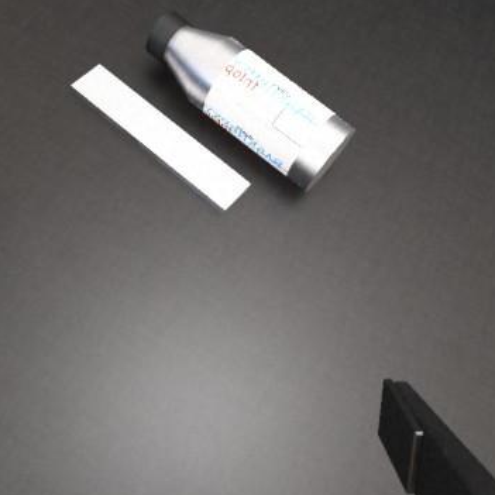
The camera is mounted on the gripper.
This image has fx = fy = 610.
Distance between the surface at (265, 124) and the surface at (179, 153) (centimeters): 5.6 cm
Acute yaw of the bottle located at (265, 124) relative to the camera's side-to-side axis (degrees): 37°
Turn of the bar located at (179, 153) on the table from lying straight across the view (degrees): 37°
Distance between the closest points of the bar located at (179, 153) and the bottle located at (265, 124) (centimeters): 1.7 cm
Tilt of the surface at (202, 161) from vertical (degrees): 90°
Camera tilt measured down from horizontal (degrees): 60°
